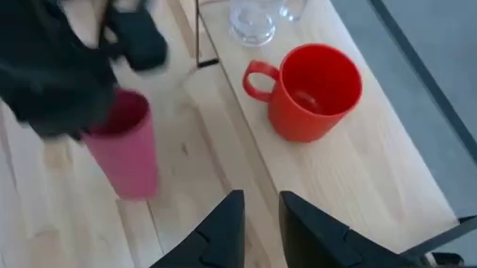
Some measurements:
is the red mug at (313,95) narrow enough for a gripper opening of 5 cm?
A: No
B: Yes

A

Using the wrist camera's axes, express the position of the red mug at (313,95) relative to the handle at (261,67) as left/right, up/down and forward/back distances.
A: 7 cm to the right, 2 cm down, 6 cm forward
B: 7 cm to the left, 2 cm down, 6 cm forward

A

